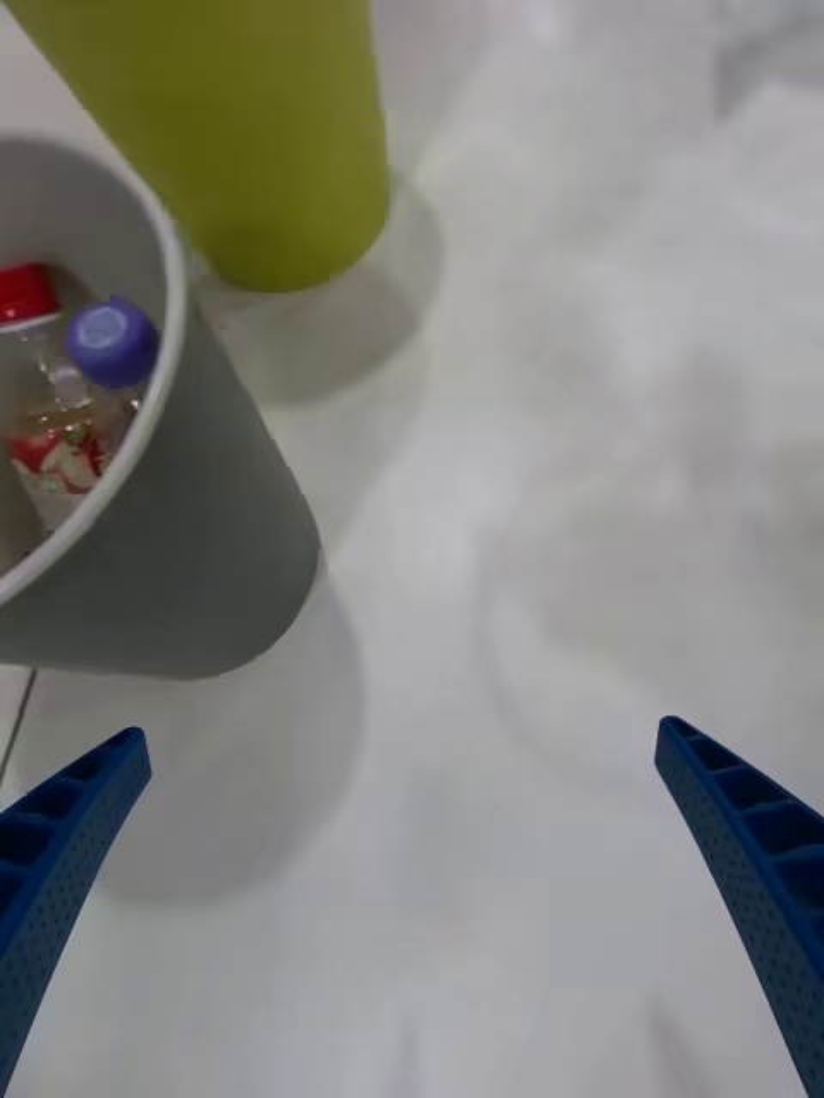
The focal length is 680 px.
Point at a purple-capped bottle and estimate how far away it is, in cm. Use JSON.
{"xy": [115, 340], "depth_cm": 24.4}
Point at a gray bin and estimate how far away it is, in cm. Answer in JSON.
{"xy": [191, 551], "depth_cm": 26.0}
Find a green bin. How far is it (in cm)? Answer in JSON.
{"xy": [241, 120], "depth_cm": 35.6}
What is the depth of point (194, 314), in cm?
22.5
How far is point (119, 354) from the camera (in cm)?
24.4
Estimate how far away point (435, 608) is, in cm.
40.1
